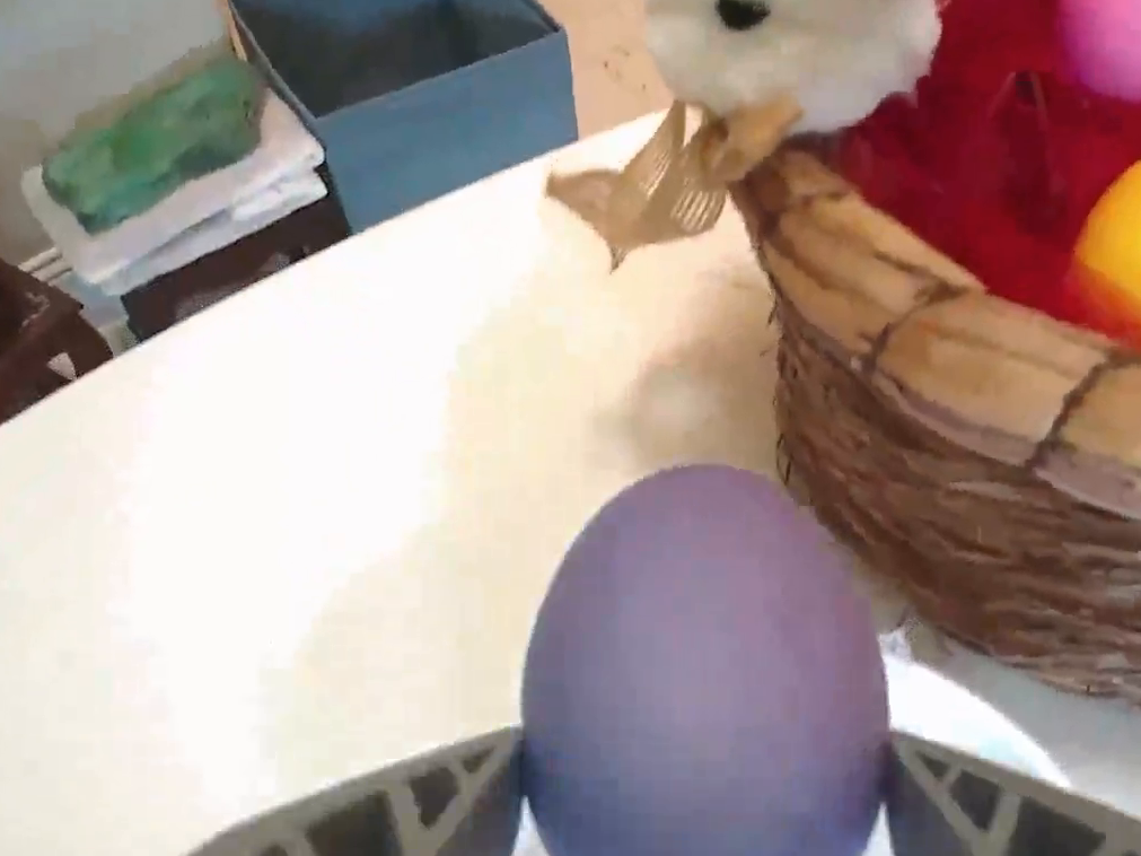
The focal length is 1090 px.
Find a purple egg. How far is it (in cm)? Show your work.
Pixel: (703, 704)
Edge pixels: (522, 719), (886, 702)
Span in the image = sqrt((886 - 522)**2 + (719 - 702)**2) = 364 px
Physical span ~ 4.1 cm
Distance = focal length * physical span / span in the image = 1090 * 4.1 / 364 = 12.3 cm
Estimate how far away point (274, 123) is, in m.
1.23
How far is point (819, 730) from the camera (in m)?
0.12
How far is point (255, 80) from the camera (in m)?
1.24
